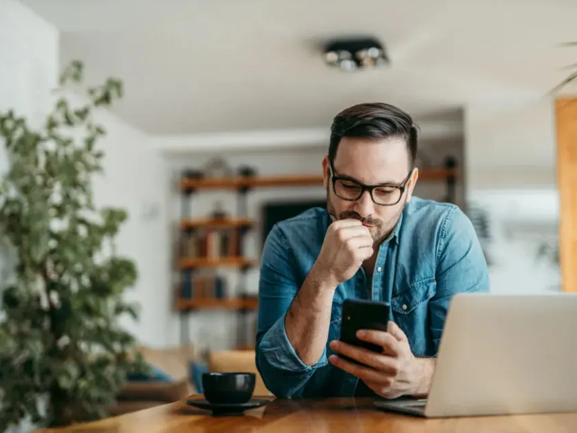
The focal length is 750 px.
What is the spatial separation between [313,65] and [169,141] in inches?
106

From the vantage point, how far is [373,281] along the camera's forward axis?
69.2 inches

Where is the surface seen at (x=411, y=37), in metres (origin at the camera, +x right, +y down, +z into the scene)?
(0.75, -1.09, 4.58)

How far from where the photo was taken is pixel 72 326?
3592 millimetres

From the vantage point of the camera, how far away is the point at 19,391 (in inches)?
136

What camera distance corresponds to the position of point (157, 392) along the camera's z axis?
410cm

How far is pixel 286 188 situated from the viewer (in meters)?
7.86

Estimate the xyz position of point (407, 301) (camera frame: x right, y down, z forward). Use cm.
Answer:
(27, 20, 172)

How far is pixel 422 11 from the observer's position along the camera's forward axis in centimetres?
416

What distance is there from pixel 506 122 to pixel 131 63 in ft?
10.2

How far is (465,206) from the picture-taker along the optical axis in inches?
274

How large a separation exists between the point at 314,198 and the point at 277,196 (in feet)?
1.31

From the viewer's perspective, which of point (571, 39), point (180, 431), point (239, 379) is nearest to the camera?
point (180, 431)

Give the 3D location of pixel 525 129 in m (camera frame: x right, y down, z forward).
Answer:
(1.92, -0.70, 6.12)

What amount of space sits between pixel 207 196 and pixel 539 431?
7.12 m

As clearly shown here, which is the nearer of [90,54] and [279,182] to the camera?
[90,54]

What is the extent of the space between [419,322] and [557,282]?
459 cm

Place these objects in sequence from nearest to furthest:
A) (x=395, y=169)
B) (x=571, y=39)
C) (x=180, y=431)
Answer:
(x=180, y=431), (x=395, y=169), (x=571, y=39)

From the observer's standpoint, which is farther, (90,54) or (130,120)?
(130,120)

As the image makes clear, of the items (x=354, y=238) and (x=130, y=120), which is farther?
(x=130, y=120)

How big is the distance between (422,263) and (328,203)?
256 millimetres

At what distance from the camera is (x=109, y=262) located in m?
3.80

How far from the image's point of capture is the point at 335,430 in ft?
3.59
